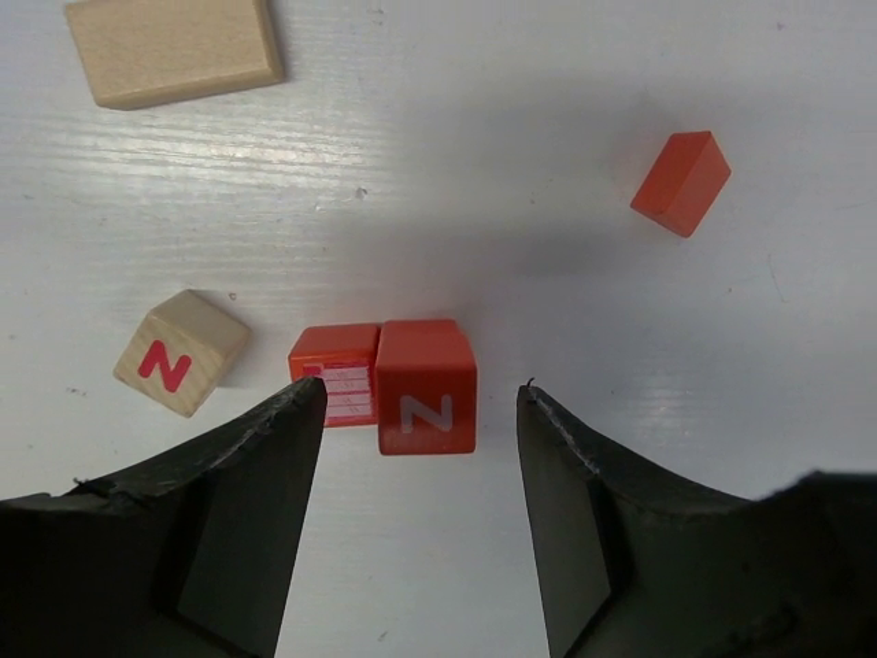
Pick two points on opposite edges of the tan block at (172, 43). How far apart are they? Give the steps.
True size ≈ 6.0 cm
Endpoints: (81, 60), (271, 26)
Size in pixels = √((271 − 81)² + (60 − 26)²) = 193 px
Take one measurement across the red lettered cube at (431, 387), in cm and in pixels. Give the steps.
True size ≈ 2.9 cm
Endpoints: (377, 387), (476, 387)
Size in pixels = 476 − 377 = 99 px
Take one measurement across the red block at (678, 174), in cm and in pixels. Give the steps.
True size ≈ 2.6 cm
Endpoints: (657, 162), (716, 197)
Size in pixels = √((716 − 657)² + (197 − 162)²) = 69 px
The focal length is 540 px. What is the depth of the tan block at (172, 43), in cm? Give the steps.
Distance from the camera = focal length × true size / size in pixels = 540 × 6.0 / 193 = 16.8 cm
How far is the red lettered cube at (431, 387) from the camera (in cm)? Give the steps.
Distance from the camera = focal length × true size / size in pixels = 540 × 2.9 / 99 = 15.8 cm
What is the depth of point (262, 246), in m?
0.20
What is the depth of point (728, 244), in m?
0.21
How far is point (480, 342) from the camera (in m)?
0.22
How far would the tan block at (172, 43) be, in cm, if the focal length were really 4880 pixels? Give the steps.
Distance from the camera = focal length × true size / size in pixels = 4880 × 6.0 / 193 = 151.7 cm
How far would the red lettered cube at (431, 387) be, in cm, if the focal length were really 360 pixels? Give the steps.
Distance from the camera = focal length × true size / size in pixels = 360 × 2.9 / 99 = 10.5 cm
